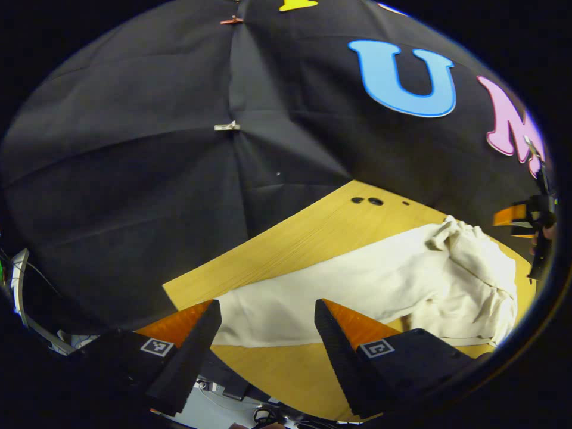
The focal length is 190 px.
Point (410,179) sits 55.5 centimetres from the camera.
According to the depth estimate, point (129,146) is 42.2 centimetres from the camera.
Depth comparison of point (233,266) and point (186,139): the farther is point (186,139).
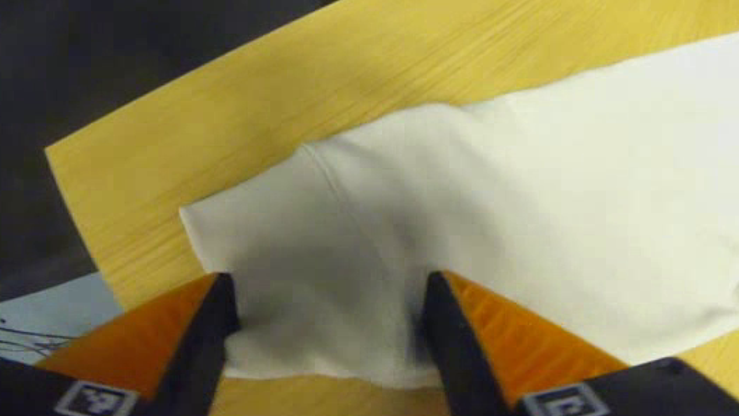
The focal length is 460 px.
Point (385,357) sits 14.9 centimetres from the camera.
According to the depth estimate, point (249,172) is 19.4 centimetres from the camera.
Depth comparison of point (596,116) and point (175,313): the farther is point (596,116).
